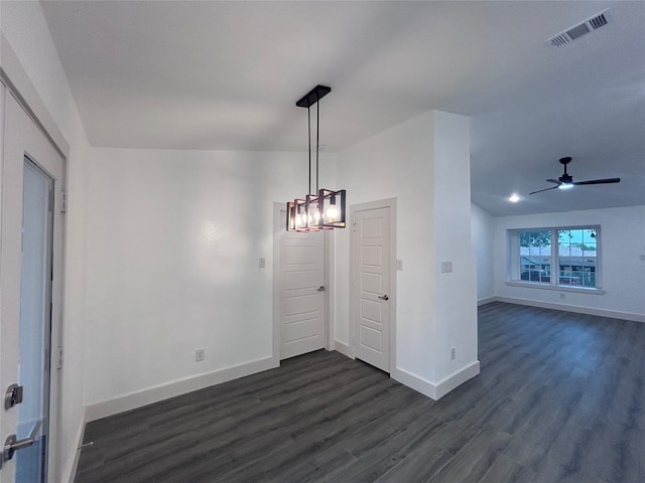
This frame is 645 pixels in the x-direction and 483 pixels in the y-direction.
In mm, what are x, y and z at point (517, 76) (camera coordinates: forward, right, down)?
(2236, 1588, -1342)

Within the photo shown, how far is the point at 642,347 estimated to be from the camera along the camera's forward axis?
4410 millimetres

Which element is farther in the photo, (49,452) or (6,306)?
(49,452)

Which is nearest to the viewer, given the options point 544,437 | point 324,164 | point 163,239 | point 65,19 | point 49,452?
point 65,19

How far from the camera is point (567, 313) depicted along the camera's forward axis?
6629 millimetres

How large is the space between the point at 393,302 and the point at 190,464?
2450mm

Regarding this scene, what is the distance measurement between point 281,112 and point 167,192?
1566 mm

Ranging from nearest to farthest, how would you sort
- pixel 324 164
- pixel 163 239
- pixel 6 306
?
pixel 6 306, pixel 163 239, pixel 324 164

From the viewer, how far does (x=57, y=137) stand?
5.06 ft

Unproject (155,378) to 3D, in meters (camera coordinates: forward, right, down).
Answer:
(2.93, -1.78, 1.47)

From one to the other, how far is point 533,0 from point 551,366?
13.8 ft

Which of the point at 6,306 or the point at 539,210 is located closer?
the point at 6,306

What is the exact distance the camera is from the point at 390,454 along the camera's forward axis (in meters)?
2.17

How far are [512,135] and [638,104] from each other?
3.42ft

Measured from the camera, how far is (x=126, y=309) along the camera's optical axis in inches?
111

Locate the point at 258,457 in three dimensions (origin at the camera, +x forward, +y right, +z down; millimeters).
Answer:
(2154, -502, 1696)

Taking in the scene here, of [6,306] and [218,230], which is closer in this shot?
[6,306]

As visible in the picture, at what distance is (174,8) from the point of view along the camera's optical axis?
4.36ft

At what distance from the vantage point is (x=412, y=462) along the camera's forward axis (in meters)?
2.09

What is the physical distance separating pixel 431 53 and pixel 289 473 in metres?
3.15

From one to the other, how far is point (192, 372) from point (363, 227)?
2.74 metres

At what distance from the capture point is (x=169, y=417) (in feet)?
8.74

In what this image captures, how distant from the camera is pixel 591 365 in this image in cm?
375
